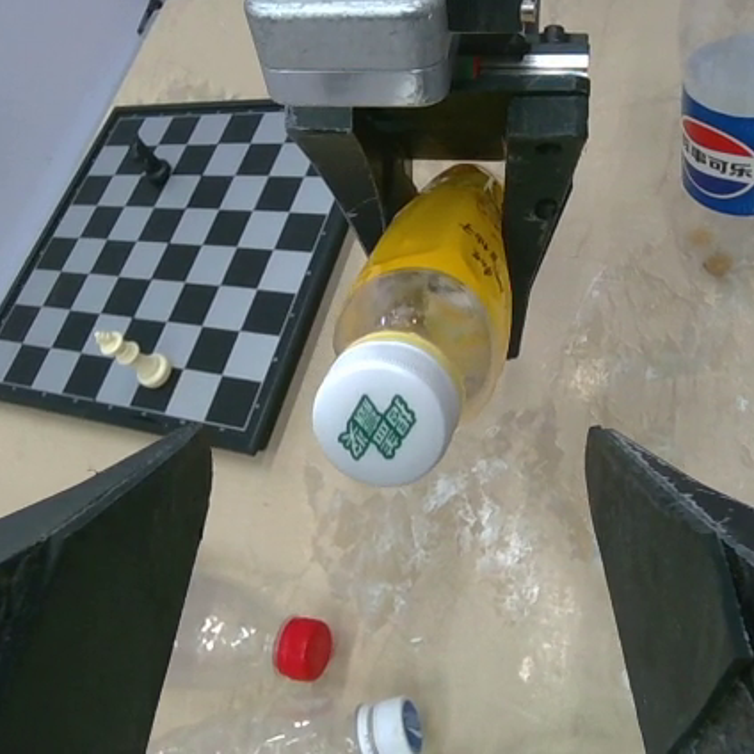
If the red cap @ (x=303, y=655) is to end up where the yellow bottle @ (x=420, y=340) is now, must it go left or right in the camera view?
Right

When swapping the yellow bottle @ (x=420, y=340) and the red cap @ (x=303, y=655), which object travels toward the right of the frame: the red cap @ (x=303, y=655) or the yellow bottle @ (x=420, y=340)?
The red cap

